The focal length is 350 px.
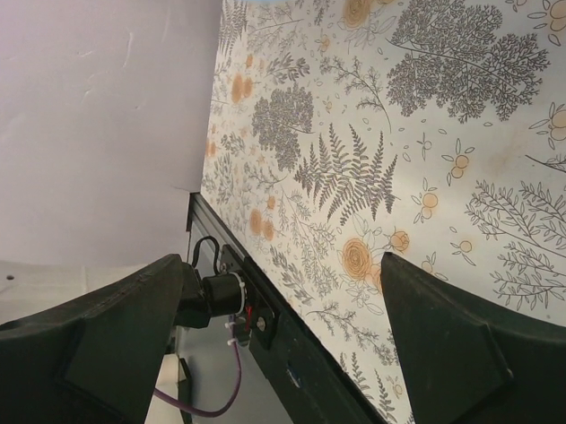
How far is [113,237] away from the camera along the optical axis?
72.8 cm

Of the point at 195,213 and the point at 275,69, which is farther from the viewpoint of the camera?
the point at 195,213

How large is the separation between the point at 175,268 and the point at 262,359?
42.2 cm

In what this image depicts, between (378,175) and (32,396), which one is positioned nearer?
(32,396)

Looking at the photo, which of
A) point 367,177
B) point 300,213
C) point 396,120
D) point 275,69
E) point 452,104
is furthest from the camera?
point 275,69

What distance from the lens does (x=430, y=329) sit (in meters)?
0.097

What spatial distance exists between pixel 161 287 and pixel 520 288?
20.7 centimetres

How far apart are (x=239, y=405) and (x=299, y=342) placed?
10.04 inches

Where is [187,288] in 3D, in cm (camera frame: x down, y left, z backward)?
(10.3, 13.0, -47.6)

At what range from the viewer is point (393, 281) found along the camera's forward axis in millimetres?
131

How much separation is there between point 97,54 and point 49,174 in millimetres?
226

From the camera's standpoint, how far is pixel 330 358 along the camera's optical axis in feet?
1.232

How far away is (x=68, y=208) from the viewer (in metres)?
0.662

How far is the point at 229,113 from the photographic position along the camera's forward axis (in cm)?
59.8

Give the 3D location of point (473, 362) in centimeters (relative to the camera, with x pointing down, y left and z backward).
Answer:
(3.3, -4.1, -7.5)

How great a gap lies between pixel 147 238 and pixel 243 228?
314 mm

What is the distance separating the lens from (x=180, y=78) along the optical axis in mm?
661

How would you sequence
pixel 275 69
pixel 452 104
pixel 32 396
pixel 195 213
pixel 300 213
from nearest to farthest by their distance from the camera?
pixel 32 396 → pixel 452 104 → pixel 300 213 → pixel 275 69 → pixel 195 213

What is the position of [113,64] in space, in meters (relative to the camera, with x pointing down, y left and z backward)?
(-0.253, 0.290, -0.601)

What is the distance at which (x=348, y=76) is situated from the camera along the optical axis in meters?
0.340

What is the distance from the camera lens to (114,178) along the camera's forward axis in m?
0.680

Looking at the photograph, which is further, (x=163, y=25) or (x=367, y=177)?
(x=163, y=25)

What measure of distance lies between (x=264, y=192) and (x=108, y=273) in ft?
0.738
